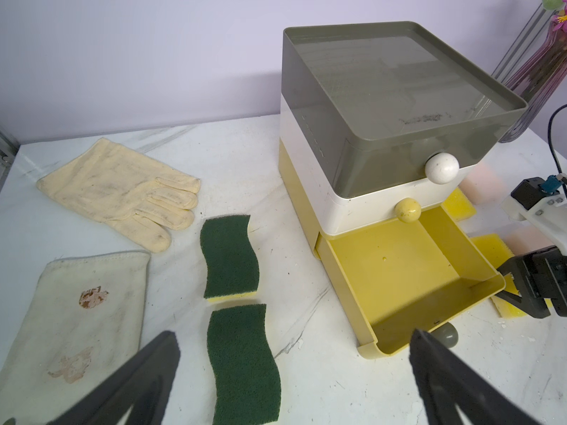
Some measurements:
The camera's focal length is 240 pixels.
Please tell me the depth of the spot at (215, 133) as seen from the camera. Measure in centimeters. roughly 50.7 centimeters
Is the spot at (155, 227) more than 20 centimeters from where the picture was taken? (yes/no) yes
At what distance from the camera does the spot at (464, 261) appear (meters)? roughly 0.338 meters
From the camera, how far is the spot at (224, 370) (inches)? roughly 10.5 inches
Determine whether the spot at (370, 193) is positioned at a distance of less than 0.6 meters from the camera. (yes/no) yes
